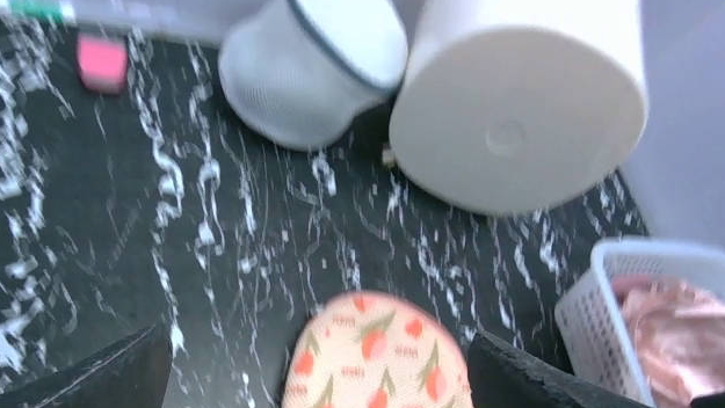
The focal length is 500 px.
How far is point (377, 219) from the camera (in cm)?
56.6
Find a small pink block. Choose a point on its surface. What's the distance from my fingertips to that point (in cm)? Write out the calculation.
Where the fingertips would meet: at (316, 341), depth ≈ 14.9 cm
Small pink block: at (101, 53), depth ≈ 49.6 cm
Ahead = object depth - fingertip depth = 49.6 - 14.9 = 34.7 cm
Right of the fingertips ≈ -21.9 cm
Down from the fingertips ≈ -24.3 cm
Total distance = √(ahead² + right² + down²) = √(34.7² + (-21.9)² + (-24.3)²) = 47.7 cm
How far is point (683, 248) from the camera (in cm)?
58.8
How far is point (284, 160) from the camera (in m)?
0.551
